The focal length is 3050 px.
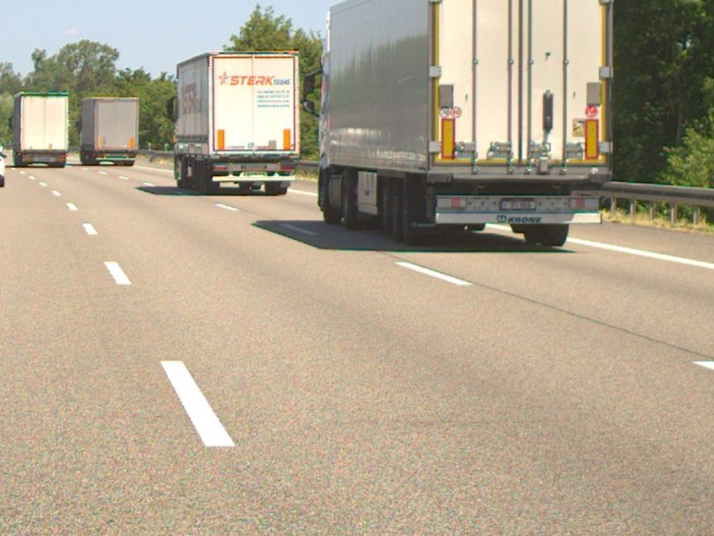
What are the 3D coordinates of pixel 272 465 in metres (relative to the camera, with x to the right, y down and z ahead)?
(-0.40, 0.92, 14.37)

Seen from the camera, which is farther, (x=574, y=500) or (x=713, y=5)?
(x=713, y=5)

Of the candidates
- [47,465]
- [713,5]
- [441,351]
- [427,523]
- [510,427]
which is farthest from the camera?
[713,5]

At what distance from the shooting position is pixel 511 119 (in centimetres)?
4192

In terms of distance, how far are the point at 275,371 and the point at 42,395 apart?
2.39 metres

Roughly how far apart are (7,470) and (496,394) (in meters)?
4.90

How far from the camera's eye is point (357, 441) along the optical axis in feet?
51.1

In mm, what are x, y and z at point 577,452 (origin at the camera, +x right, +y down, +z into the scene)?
(1072, 895, 15056)

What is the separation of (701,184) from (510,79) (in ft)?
53.2

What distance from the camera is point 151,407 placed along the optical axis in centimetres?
1738

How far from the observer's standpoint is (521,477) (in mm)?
14025

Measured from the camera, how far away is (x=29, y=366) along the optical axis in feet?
66.6

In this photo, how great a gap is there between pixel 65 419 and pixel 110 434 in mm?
991

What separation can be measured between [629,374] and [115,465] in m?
6.68

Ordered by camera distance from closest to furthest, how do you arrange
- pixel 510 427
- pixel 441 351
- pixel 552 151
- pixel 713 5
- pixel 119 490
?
pixel 119 490 → pixel 510 427 → pixel 441 351 → pixel 552 151 → pixel 713 5

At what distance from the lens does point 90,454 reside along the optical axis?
1476cm

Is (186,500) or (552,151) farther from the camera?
(552,151)

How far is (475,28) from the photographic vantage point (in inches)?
1650

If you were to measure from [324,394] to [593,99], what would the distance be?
24.1m

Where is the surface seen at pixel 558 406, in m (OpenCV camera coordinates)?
(1.15, 0.79, 17.66)

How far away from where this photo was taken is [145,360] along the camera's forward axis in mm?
20711

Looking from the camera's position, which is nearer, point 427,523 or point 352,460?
point 427,523

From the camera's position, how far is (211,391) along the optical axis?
60.9 feet
